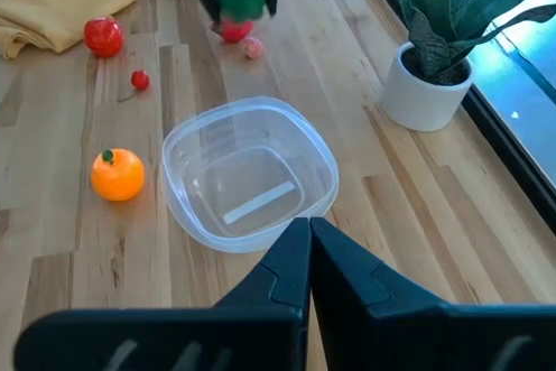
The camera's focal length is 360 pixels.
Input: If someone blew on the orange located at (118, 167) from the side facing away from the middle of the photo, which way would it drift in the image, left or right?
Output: right
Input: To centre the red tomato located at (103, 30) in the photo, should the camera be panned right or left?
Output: left
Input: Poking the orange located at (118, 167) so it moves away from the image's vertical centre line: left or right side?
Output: right
